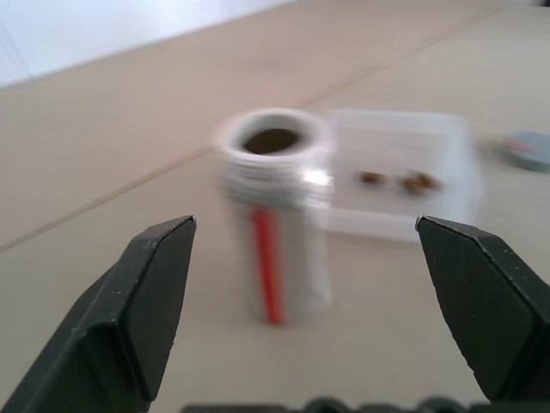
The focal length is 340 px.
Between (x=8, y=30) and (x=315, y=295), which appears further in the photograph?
(x=8, y=30)

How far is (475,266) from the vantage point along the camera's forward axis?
0.08 meters

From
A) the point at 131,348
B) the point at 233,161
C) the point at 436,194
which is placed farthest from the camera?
the point at 436,194

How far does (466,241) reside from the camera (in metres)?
0.08

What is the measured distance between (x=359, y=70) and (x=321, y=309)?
36.3 centimetres

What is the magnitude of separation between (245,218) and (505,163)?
24.8 cm

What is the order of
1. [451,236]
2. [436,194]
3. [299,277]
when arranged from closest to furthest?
[451,236] < [299,277] < [436,194]

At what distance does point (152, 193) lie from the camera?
0.932 ft

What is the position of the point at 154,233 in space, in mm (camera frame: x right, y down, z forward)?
(-29, 6, 80)

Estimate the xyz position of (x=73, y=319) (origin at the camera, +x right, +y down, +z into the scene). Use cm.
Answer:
(-3.6, 2.0, 5.9)

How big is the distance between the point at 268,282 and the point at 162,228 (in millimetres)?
89

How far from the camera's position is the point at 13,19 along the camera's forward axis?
1.561ft

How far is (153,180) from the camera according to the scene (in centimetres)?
29.8

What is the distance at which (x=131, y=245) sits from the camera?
0.248ft

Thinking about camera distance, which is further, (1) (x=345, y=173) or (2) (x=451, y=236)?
(1) (x=345, y=173)

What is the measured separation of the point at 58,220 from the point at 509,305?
29.9 cm

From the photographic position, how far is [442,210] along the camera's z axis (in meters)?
0.24

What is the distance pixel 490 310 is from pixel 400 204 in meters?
0.18

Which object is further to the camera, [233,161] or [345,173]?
[345,173]

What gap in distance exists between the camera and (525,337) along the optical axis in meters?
0.06

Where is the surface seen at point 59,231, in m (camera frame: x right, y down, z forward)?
(-0.167, 0.018, 0.258)

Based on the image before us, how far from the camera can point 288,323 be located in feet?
0.61

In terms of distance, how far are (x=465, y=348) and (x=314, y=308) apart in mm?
117
